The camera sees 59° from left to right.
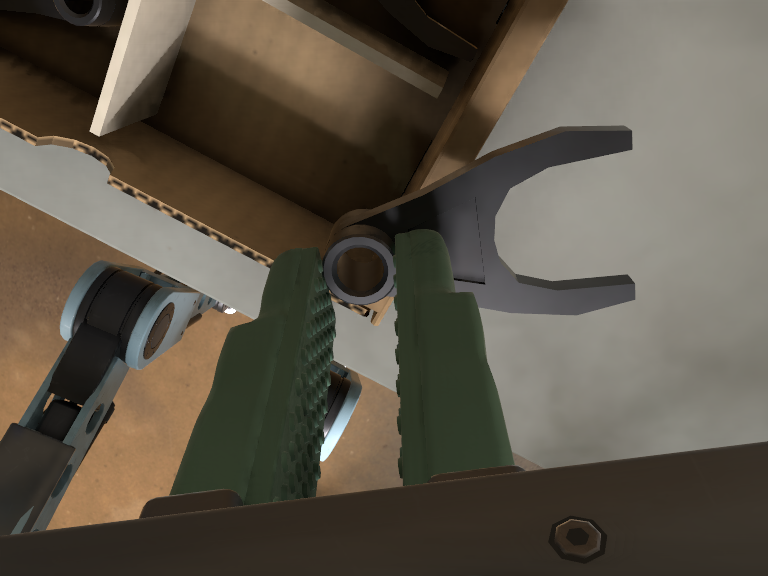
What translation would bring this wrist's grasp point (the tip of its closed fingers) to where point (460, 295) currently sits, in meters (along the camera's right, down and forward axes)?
(0.018, 0.004, -0.034)

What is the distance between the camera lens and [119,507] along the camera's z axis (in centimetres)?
144.9

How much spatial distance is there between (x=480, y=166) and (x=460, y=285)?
0.091ft

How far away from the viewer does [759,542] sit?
5.4cm

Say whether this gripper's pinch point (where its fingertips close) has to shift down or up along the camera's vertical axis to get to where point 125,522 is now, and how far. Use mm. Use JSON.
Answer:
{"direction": "down", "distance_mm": 26}

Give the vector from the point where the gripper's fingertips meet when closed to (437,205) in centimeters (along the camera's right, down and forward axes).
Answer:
(1.6, -1.6, -0.6)

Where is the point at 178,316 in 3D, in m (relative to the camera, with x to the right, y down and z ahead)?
(-0.242, 0.034, 0.791)

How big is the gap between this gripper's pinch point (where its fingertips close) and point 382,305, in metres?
0.041

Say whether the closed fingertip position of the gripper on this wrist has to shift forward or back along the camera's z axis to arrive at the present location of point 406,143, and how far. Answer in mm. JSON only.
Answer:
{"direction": "forward", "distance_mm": 68}

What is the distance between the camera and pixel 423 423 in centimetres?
9.3

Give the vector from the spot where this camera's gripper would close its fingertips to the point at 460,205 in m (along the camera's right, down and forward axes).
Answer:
(0.021, -0.016, -0.005)

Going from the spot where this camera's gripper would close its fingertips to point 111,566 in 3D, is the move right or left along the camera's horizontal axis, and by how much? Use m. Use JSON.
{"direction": "left", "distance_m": 0.021}

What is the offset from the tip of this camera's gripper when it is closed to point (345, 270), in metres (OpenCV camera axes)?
(-0.004, -0.002, 0.003)

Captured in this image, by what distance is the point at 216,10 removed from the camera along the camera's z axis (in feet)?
0.695

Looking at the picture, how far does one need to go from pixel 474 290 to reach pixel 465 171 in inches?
1.09

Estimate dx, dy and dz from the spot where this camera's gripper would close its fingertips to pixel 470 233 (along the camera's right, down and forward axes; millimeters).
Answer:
(24, -10, -2)

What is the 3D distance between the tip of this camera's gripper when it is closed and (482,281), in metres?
0.027

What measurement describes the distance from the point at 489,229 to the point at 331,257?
0.116 ft

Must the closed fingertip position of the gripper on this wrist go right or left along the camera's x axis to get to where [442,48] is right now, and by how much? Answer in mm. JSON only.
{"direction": "right", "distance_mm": 22}

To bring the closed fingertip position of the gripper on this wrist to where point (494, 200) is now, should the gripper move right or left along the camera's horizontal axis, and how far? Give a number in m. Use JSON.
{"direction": "right", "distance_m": 0.028}
